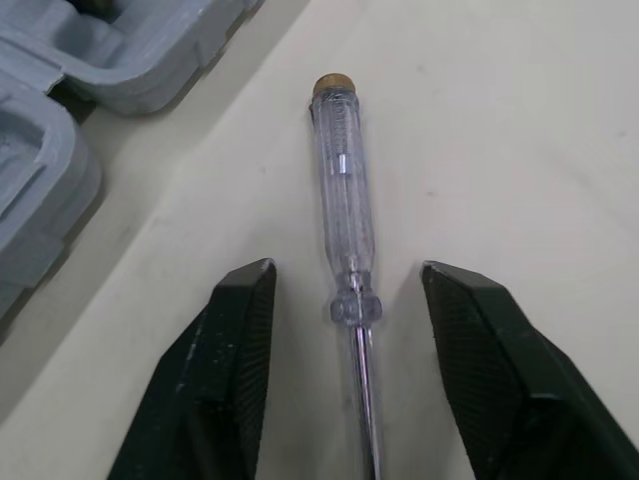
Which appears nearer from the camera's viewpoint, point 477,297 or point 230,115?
point 477,297

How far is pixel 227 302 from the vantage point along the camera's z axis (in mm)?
78

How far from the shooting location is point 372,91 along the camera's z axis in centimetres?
11.6

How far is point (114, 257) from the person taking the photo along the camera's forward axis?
100mm

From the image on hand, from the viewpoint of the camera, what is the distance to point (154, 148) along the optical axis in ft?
0.357

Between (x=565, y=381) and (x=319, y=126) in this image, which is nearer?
(x=565, y=381)

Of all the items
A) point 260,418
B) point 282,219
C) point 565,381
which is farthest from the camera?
point 282,219

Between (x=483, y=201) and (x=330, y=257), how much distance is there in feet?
0.150

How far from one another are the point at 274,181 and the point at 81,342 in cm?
6.2

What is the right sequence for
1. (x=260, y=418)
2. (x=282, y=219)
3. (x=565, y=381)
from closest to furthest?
(x=565, y=381) < (x=260, y=418) < (x=282, y=219)

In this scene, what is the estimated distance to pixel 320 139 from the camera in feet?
0.356

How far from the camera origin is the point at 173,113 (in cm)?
11.2

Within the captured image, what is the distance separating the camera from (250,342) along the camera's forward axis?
0.073 m

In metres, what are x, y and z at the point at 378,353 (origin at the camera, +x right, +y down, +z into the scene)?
(0.014, 0.027, 0.095)

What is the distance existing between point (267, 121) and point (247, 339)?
0.221 feet

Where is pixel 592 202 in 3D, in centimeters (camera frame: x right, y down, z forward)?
(7.7, -1.2, 11.0)

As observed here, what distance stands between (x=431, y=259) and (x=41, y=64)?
11.1 cm

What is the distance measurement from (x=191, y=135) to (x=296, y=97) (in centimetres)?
3.2

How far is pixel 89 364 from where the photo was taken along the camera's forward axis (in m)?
0.093

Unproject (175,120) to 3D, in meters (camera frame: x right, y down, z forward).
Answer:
(-0.042, -0.035, 0.112)

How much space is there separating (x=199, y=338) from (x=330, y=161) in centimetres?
5.9

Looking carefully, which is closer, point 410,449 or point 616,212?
point 410,449

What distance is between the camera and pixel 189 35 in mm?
102
